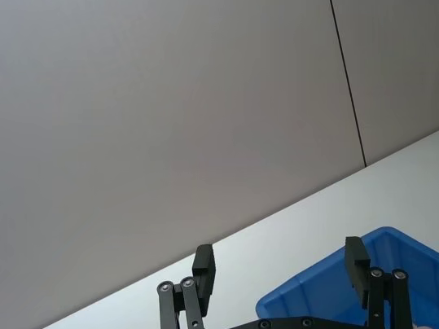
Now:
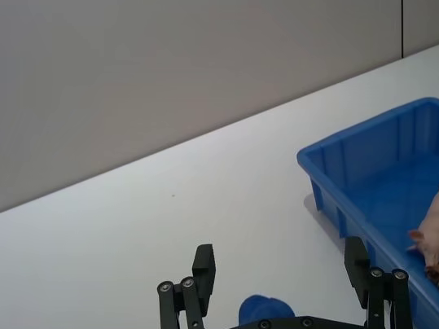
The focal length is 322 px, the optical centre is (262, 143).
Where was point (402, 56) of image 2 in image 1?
[365, 165]
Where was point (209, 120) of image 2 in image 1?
[177, 247]
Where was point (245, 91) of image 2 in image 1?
[213, 214]
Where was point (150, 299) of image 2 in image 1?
out of view
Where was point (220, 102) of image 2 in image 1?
[188, 228]
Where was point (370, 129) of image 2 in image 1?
[330, 267]
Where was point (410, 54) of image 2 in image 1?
[373, 162]
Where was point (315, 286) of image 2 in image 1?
out of view
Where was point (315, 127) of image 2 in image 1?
[284, 251]
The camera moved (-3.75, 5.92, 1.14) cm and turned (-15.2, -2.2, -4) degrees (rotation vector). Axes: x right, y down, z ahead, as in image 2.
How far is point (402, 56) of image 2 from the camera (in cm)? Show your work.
In image 1: (365, 165)
Lens distortion: small
Without the rotation = (365, 165) rotated by (15.2, 2.2, 4) degrees = (382, 86)
Parallax in y = 86 − 56 = 30 px
Pixels from centre = 86 − 143 = -57 px
Depth = (focal length × move down − pixels from centre × move ahead) / parallax = (322 × 5.92 − (-57) × 1.14) / 30 = (1906.24 − (-64.98)) / 30 = 1971.22 / 30 = 65.7 cm
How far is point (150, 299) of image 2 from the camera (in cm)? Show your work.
In image 1: out of view, so can't triangulate
Estimated depth ≈ 31.3 cm
